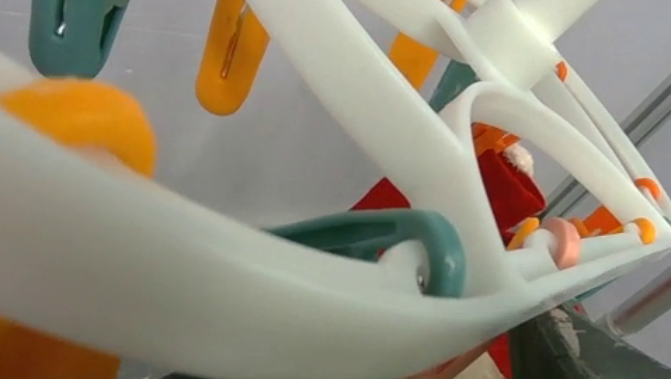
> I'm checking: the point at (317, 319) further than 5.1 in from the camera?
nope
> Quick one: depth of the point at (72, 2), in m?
The depth is 0.163 m.
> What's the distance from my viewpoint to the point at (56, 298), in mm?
61 mm or so.
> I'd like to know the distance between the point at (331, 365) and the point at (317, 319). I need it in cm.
Around 0.8 cm.
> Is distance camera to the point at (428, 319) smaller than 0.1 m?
yep
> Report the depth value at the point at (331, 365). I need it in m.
Roughly 0.076 m from the viewpoint.
